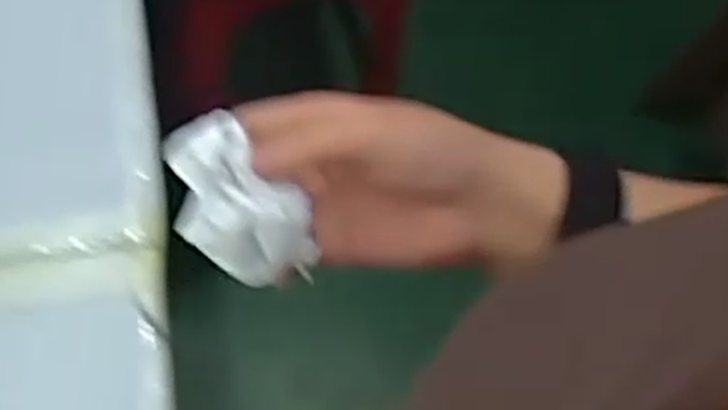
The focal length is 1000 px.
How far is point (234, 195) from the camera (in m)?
0.339
